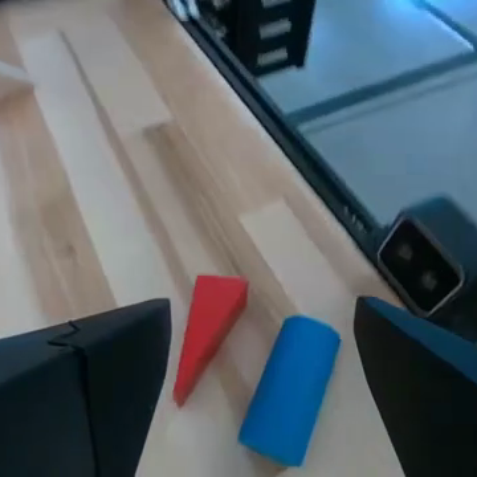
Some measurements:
After rotating the image 360 degrees, is the blue cylinder at (289, 388) on the right or left of the red wedge at (207, 330)?
Right.
Turn the picture a full 360 degrees. Is the blue cylinder at (289, 388) now to the left or right of the red wedge at (207, 330)?
Right.
